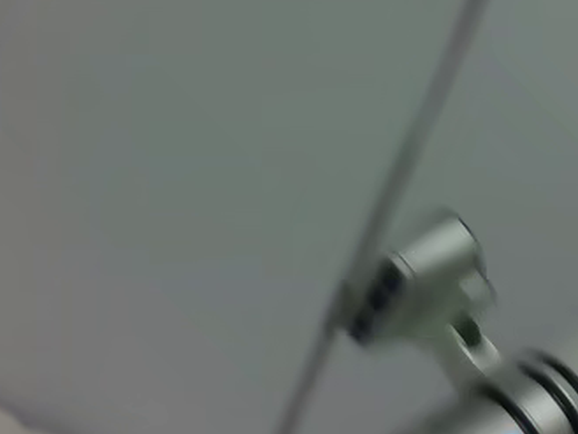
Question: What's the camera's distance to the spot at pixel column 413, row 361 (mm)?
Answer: 776

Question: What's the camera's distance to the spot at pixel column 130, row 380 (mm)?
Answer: 841

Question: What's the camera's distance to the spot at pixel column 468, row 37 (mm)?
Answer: 779

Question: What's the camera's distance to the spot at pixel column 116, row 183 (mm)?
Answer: 858

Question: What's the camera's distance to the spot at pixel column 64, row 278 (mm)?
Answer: 865

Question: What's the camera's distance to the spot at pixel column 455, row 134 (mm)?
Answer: 777

